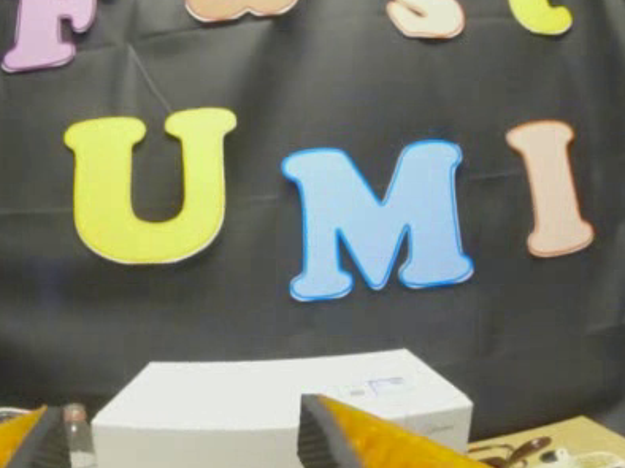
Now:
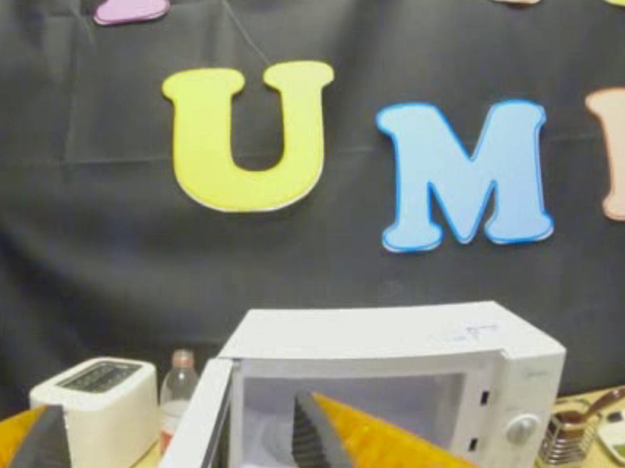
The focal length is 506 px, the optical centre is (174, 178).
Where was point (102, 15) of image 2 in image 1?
[9, 62]
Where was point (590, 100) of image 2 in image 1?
[511, 136]
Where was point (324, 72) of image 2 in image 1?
[227, 118]
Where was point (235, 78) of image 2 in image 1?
[137, 127]
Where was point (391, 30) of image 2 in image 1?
[299, 73]
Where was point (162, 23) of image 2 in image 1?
[68, 70]
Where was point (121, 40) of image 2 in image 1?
[28, 88]
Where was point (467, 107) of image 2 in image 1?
[377, 149]
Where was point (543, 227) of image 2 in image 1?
[461, 269]
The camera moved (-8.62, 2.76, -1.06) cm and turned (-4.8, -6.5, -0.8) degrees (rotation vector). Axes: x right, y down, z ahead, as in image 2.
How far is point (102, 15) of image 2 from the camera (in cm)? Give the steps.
Match in image 1: (9, 62)
Lens distortion: too large to triangulate
Depth by eye ≈ 116.0 cm
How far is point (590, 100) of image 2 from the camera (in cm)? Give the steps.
Match in image 1: (511, 136)
Lens distortion: too large to triangulate
Depth by eye ≈ 81.8 cm
